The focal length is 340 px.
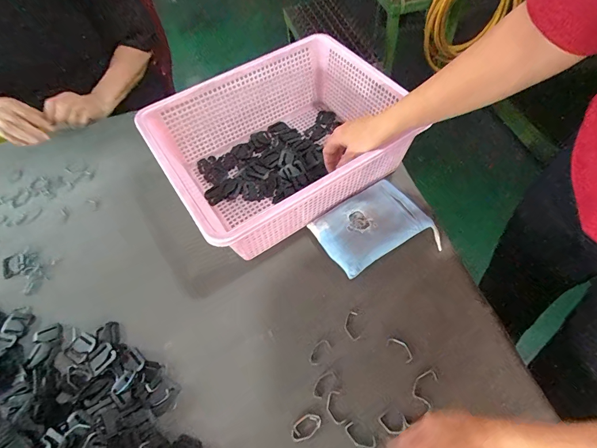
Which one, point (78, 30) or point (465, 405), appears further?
point (78, 30)

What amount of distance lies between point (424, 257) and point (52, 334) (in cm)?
55.5

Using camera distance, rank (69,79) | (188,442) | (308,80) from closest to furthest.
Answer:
(188,442)
(308,80)
(69,79)

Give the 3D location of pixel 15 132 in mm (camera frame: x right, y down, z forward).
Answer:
(-522, -170, 672)

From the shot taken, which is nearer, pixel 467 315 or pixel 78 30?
pixel 467 315

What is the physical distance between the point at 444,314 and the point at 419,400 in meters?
0.117

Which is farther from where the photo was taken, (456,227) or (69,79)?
(69,79)

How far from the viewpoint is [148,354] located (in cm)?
48.0

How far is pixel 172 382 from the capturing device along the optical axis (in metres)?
0.461

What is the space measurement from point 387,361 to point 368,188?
28.1 cm

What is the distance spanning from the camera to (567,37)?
328 millimetres

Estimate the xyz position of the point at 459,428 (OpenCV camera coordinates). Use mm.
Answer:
(164, 206, 338)

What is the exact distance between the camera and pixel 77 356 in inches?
19.36

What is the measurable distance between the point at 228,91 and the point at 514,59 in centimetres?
45.4

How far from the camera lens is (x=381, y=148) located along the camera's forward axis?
47.7cm

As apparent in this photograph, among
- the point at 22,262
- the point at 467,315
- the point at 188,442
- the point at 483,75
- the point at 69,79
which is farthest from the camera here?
the point at 69,79

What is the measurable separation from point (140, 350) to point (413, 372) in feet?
1.198

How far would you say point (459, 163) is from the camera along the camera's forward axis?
58.0cm

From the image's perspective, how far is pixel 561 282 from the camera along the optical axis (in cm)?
51.2

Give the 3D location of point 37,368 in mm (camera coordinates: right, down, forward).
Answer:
(-343, 191, 479)

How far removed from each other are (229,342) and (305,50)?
542 millimetres

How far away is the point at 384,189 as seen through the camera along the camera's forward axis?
56.4 centimetres

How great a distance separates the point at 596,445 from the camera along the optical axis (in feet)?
0.876
